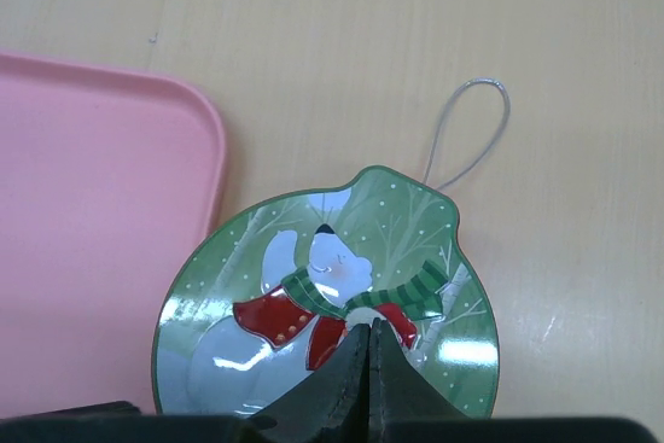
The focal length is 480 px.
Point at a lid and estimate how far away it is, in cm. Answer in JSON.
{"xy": [229, 330], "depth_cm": 15.0}
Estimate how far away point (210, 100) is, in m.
0.207
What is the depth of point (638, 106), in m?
0.213
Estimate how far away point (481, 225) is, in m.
0.201
